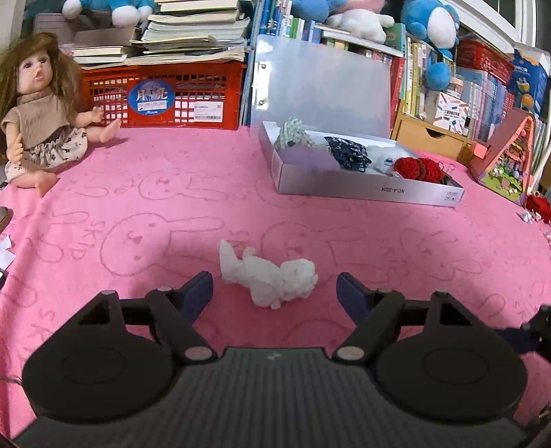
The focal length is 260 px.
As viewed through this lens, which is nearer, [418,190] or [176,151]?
[418,190]

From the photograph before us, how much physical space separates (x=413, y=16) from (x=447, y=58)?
15.6 centimetres

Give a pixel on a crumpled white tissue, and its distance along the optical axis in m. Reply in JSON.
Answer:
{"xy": [270, 273], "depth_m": 0.141}

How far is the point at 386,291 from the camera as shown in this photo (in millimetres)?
101

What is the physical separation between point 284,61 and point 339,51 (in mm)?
127

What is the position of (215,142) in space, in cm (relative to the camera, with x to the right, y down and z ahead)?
(-10.2, -12.8, 41.9)

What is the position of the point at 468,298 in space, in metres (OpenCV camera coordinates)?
(0.178, 0.075, 0.180)

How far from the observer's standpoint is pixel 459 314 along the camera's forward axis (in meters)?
0.07

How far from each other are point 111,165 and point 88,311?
0.30m

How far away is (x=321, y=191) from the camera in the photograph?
29.0 centimetres

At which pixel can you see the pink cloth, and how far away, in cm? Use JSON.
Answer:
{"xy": [138, 213], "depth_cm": 22.0}

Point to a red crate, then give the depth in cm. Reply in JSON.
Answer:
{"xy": [165, 93], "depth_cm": 45.0}

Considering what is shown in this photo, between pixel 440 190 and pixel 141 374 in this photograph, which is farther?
pixel 440 190

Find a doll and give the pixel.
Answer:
[38,113]

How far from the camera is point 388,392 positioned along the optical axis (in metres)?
0.04

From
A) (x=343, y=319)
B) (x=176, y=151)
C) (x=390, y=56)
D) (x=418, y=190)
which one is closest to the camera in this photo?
(x=343, y=319)

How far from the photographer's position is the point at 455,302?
0.261 ft

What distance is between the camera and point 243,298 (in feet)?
0.53

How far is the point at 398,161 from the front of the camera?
36.6 cm

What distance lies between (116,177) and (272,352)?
0.30 metres

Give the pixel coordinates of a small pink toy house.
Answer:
(506, 162)

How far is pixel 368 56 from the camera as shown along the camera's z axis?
1.618 feet
